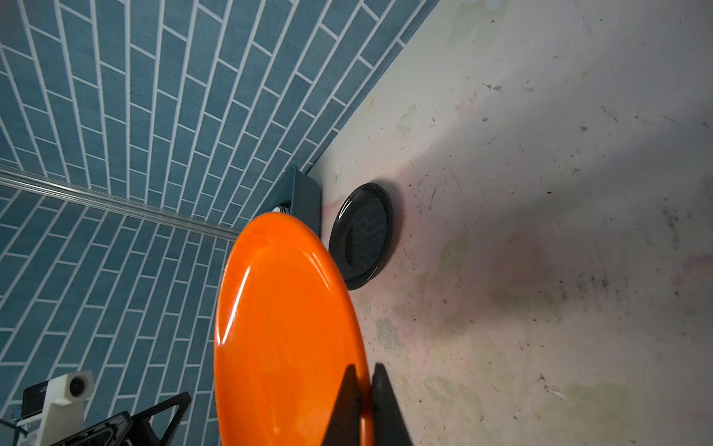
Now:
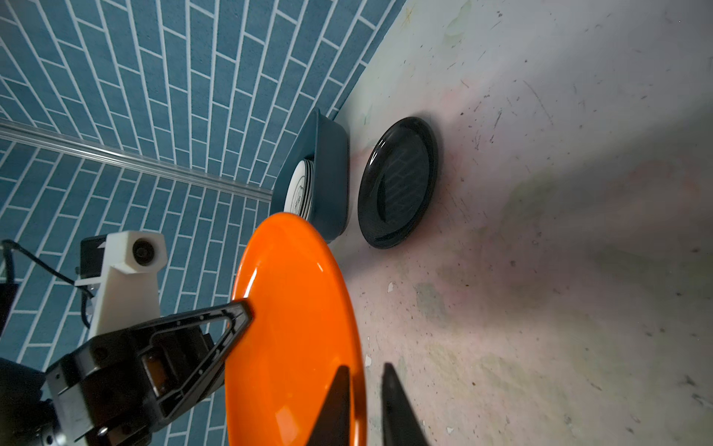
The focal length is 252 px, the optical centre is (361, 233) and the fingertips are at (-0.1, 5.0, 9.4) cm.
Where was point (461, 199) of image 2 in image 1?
[410, 251]
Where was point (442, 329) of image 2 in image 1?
[396, 357]
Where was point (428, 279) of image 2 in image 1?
[386, 315]
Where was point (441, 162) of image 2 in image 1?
[395, 221]
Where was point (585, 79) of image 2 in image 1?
[483, 176]
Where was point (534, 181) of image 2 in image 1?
[457, 241]
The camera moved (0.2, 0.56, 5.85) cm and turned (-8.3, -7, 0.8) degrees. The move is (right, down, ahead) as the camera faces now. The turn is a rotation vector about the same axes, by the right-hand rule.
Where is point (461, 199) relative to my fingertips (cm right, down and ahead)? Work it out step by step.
In image 1: (410, 251)
Lens distortion: small
With the camera's turn undone = (410, 251) rotated by (8.3, 7, -0.8) degrees = (443, 213)
Shift in x = 443 - 461 = -18 px
Pixels from centre = 443 - 361 = 82 px
Depth = (focal length · move right - pixels from centre · move ahead) / shift = (252 · 0.2 - 82 · 5.85) / (-18) = (50.4 - 479.7) / (-18) = -429.3 / (-18) = 23.9 cm
Right of the camera ≈ 9.4 cm
Down from the camera ≈ -3.0 cm
From the fingertips = (right, down, depth) - fingertips = (9.4, -3.0, 23.9) - (-0.1, 5.0, 9.4) = (9.5, -8.0, 14.5) cm
Between the fingers? no
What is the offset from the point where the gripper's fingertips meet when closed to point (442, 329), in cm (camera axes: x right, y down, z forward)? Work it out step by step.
In image 1: (396, 357)
Lens distortion: small
With the camera's turn undone = (396, 357) rotated by (8.3, 7, -0.8) degrees = (427, 316)
Shift in x = 427 - 442 = -15 px
Pixels from centre = 427 - 361 = 66 px
Depth = (focal length · move right - pixels from centre · move ahead) / shift = (252 · 0.2 - 66 · 5.85) / (-15) = (50.4 - 386.1) / (-15) = -335.7 / (-15) = 22.4 cm
Right of the camera ≈ 7.1 cm
Down from the camera ≈ 8.0 cm
From the fingertips = (right, down, depth) - fingertips = (7.1, 8.0, 22.4) - (-0.1, 5.0, 9.4) = (7.2, 3.0, 13.0) cm
Between the fingers? no
